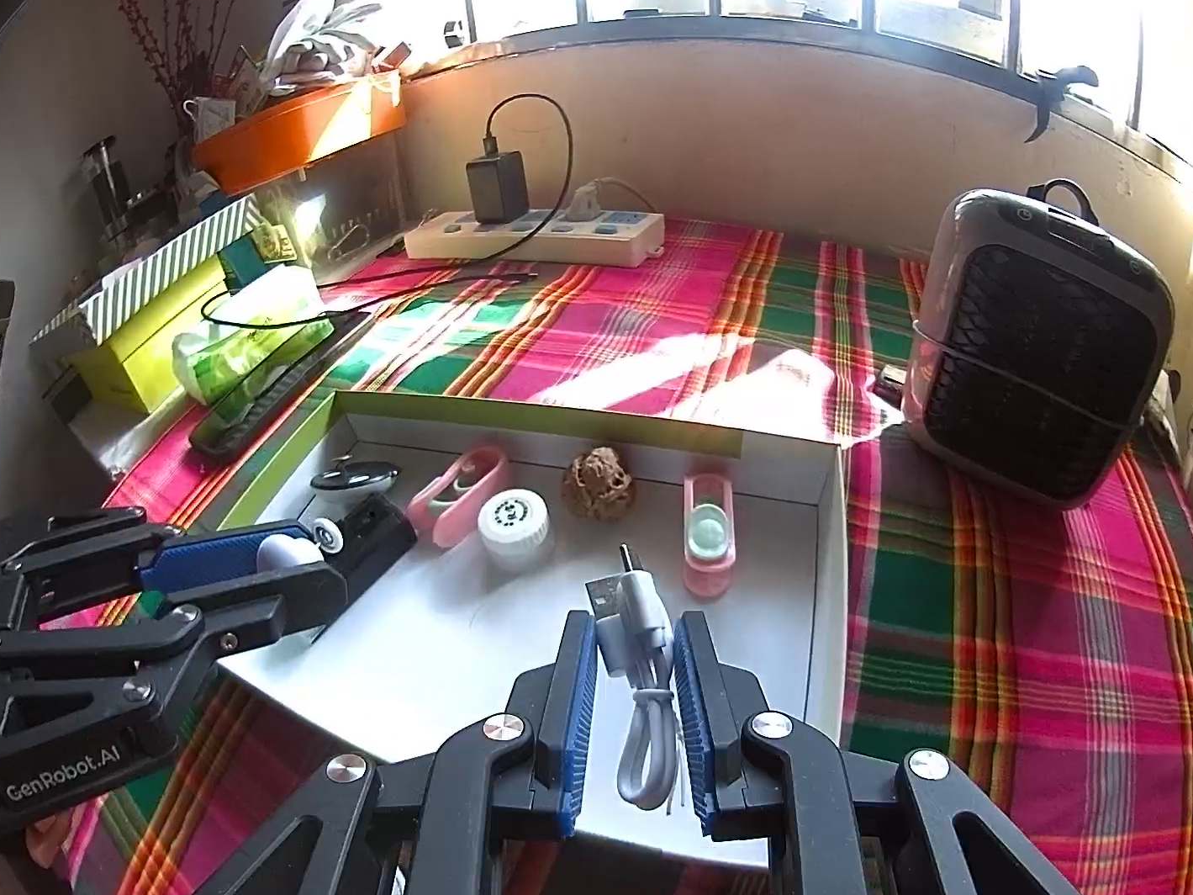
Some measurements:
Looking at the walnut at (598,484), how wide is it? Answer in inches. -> Looks like 1.0 inches.
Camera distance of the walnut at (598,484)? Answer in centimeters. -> The walnut at (598,484) sits about 19.0 centimeters away.
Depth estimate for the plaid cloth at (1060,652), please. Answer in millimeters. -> 150 millimeters or so.
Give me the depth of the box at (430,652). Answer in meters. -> The camera is 0.173 meters from the box at (430,652).
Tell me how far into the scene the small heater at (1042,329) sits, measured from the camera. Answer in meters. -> Maybe 0.147 meters.
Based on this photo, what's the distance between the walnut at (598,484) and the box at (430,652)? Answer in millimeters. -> ~88 millimeters
